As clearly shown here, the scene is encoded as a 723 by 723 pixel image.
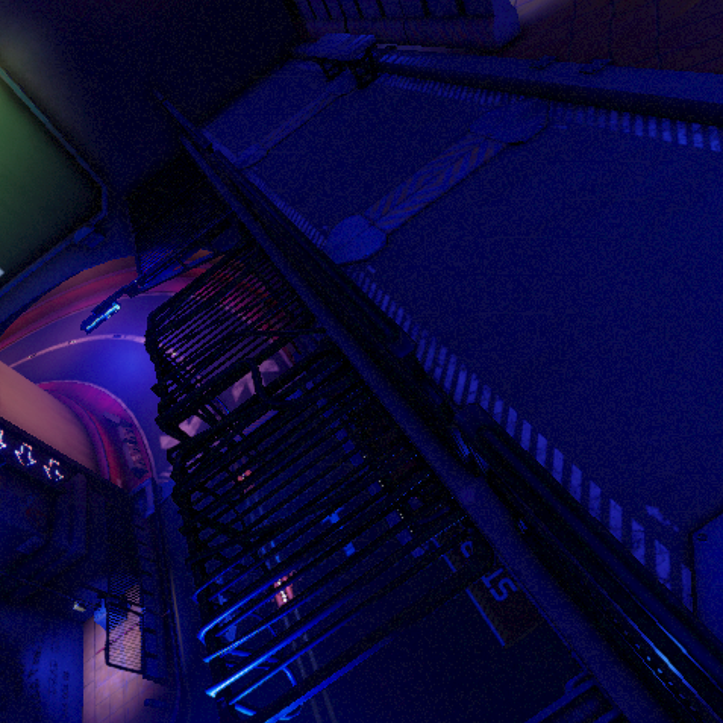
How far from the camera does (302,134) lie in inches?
359

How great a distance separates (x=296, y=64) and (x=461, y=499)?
12884 mm

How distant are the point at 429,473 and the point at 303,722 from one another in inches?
607

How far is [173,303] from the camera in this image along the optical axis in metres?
7.80

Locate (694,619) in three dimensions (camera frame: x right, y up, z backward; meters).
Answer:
(0.84, -0.65, -1.25)

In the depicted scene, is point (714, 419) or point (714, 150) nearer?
point (714, 419)

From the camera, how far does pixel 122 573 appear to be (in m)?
20.2

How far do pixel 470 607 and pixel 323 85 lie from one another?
48.2 feet

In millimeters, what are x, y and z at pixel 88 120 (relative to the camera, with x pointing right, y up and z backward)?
(-6956, 6086, -12244)

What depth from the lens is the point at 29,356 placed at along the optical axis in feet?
148

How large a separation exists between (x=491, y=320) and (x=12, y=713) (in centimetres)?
2161

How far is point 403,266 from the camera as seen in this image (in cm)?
514

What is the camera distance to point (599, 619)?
229 centimetres

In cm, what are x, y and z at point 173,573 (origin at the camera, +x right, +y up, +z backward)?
(-841, -950, -2066)

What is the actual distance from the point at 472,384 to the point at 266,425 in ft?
7.20

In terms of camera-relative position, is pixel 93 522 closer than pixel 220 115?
No

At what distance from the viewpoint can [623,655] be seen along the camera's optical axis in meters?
2.20

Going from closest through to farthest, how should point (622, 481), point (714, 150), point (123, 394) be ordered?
point (622, 481) < point (714, 150) < point (123, 394)

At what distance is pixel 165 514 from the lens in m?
23.3

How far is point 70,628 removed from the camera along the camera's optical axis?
1998 cm

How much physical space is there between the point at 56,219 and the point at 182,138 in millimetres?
3904

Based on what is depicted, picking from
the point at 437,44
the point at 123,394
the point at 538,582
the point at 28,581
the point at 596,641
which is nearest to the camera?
the point at 596,641

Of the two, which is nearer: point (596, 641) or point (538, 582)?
point (596, 641)
